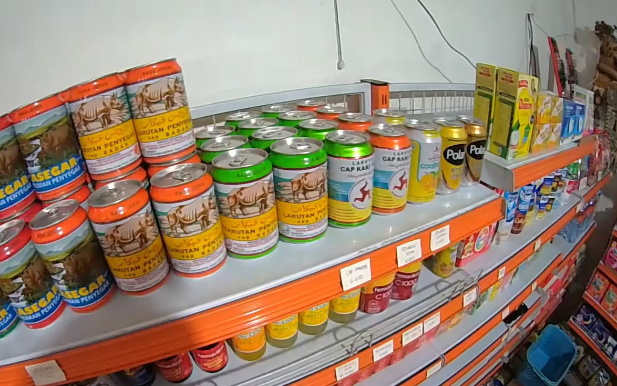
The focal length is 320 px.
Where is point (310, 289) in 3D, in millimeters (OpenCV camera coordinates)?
(4, 103, 338)

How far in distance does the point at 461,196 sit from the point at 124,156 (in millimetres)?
513

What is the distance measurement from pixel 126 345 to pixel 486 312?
0.987 meters

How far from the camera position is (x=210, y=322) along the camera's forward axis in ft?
0.948

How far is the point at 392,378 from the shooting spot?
647 millimetres

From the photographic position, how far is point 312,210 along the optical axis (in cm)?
36.2

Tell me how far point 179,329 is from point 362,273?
0.695ft

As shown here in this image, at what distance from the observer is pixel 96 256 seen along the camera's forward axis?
0.880 feet

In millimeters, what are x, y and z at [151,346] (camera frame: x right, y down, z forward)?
(-151, 150, 263)

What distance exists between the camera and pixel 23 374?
0.626 feet

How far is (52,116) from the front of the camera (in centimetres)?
24.4

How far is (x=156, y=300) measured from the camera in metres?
0.298

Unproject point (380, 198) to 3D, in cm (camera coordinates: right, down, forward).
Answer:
(9.9, 0.5, 43.7)

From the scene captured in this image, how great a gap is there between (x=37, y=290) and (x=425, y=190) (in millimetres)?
507

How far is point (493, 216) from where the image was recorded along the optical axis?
19.20 inches

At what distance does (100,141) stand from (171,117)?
0.259 ft

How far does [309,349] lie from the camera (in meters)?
0.468

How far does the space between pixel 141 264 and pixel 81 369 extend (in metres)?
0.133
